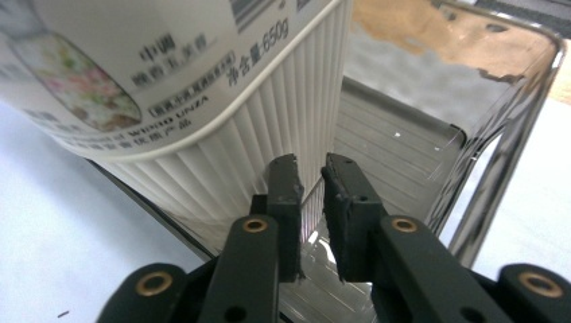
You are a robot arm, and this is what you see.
- Tell me how far into the scene the spot at (305, 295) sits, measured from the camera.
- 15.1 cm
- Looking at this photo, what's the depth of the spot at (547, 46)?
- 12.4 cm
- What's the distance to the spot at (442, 102) from the camera position?
- 18.1 cm
- Camera-wise, the spot at (539, 73) or the spot at (53, 229), which is closer?
- the spot at (539, 73)
- Estimate how far from the lens the spot at (354, 295) is.
- 15.0 cm
- Estimate how far the spot at (354, 295) lies from the spot at (305, 295) in the physical scene.
- 2.6 cm
